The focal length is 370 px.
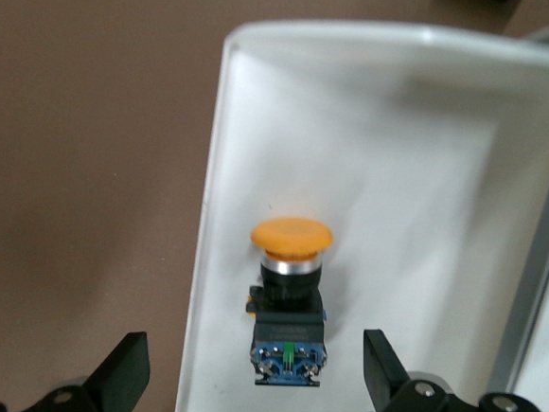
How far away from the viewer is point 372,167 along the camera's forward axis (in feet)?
0.628

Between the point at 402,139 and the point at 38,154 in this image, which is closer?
the point at 402,139

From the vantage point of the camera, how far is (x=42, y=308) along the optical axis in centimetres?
43.5

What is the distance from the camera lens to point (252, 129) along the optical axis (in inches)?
7.32

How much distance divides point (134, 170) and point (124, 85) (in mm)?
90

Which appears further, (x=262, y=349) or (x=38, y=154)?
(x=38, y=154)

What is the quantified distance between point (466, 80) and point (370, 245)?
9.5 centimetres

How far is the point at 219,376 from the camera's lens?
0.228 metres

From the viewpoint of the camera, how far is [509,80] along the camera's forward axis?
14.7cm

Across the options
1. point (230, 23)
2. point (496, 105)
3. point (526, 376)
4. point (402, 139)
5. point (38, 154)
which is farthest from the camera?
point (38, 154)

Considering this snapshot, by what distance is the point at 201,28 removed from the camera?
0.371 metres

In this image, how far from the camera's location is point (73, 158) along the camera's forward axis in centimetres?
40.0

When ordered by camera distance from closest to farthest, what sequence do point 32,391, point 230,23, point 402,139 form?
point 402,139
point 230,23
point 32,391

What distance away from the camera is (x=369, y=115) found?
181mm

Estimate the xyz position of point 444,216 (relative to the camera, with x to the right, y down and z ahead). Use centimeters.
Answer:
(9.2, 0.6, 19.6)

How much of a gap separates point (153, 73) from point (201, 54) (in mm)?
54

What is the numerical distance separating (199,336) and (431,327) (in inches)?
5.38

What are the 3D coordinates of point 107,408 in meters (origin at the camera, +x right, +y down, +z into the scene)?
(-0.052, 0.064, 0.115)

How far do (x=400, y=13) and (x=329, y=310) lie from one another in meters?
0.309

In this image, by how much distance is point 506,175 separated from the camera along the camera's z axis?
0.169 metres

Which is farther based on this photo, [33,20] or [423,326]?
[33,20]

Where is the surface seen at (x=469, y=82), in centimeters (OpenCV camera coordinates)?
(8.5, -5.4, 15.7)

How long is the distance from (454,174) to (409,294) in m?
0.073
